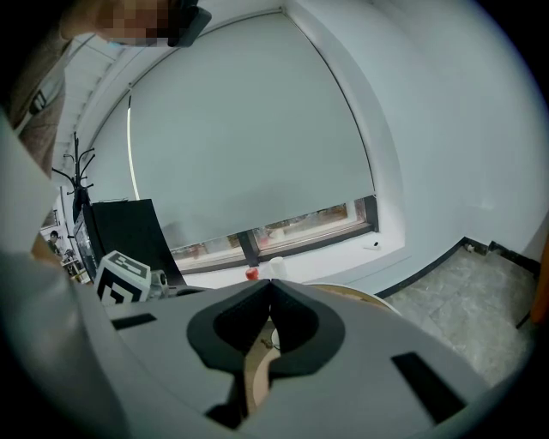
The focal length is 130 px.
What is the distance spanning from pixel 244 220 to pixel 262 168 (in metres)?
0.32

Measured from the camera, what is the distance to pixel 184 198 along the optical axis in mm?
763

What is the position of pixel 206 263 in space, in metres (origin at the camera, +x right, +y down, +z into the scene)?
(-0.586, 0.394, 1.009)

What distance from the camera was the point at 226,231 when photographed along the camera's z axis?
78.8cm

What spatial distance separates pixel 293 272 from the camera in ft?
2.31

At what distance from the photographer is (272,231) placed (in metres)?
1.21

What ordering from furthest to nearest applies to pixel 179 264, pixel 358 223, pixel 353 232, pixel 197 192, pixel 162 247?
pixel 179 264, pixel 358 223, pixel 353 232, pixel 197 192, pixel 162 247

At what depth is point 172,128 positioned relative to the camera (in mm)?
664

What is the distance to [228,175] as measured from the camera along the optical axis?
0.72m

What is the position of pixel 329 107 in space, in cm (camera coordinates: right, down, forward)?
(32.8, -65.4, 59.6)

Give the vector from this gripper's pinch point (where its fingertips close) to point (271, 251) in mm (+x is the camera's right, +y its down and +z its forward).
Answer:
(-15, 194, 823)

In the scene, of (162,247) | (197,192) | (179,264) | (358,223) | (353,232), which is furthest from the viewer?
(179,264)

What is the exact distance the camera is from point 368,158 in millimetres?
647

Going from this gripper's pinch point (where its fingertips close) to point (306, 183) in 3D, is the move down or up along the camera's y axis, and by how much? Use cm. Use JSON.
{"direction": "up", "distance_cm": 24.3}

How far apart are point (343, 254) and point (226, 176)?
0.83m

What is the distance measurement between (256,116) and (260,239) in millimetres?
876

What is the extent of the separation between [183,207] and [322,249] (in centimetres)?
99.8

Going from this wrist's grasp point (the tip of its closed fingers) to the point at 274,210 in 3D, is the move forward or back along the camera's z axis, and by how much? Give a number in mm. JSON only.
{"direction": "forward", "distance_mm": 634}

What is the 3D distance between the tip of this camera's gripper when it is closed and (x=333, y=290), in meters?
0.47

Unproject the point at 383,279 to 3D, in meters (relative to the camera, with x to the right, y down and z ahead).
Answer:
(0.658, 0.374, 0.599)

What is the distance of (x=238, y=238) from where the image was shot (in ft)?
2.77

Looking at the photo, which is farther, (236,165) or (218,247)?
(218,247)

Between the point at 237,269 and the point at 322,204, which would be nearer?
the point at 322,204

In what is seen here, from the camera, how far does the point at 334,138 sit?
25.02 inches

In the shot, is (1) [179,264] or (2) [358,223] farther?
(1) [179,264]

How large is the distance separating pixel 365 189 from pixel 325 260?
19.33 inches

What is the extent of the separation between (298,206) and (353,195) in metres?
0.34
